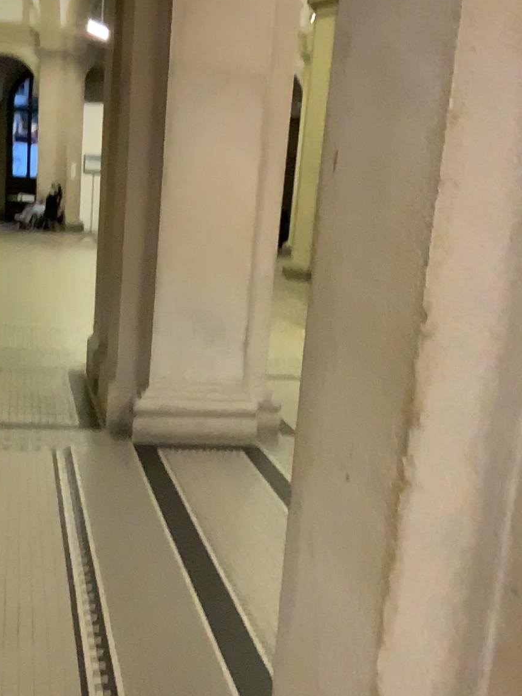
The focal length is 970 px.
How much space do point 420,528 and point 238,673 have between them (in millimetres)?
1571

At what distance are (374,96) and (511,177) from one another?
32cm

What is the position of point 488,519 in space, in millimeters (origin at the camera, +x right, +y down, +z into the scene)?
(343, 260, 1481)

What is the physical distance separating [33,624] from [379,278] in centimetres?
197

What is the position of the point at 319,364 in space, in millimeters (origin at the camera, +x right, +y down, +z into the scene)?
(108, 31, 1801)

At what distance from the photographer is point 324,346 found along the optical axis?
1.78 meters

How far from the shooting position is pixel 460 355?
4.64 feet

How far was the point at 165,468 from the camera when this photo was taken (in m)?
4.83

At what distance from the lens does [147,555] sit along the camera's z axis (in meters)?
3.67

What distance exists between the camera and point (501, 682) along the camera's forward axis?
4.76 feet

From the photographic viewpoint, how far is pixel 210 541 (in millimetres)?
3898

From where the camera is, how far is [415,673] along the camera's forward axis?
1496mm

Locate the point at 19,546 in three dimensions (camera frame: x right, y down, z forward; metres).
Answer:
(-0.92, 0.76, 3.62)

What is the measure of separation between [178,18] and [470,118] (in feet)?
12.9

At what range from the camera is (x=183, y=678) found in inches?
108

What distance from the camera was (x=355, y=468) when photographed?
5.28 feet
